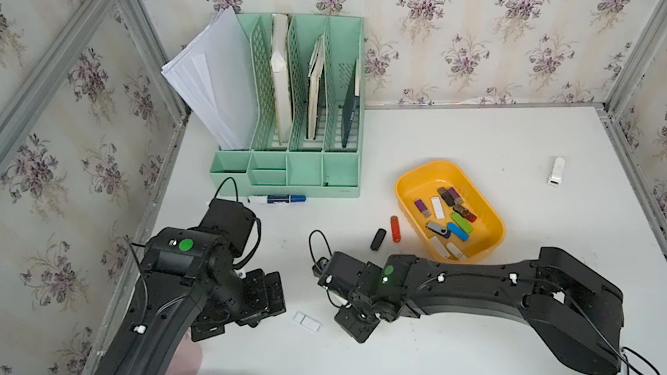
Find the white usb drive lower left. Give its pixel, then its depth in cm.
(310, 323), 86.0 cm
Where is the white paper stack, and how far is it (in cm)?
(213, 73), 97.2 cm
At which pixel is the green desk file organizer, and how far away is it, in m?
(307, 127), 1.126 m
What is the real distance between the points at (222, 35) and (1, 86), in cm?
40.7
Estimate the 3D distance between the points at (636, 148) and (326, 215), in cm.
82.9
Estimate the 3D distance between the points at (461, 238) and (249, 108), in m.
0.583
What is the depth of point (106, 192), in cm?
94.4
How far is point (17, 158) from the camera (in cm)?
72.2
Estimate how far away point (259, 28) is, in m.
1.051
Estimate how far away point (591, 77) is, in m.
1.215
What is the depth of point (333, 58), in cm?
114.0
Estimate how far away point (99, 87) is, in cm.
93.0
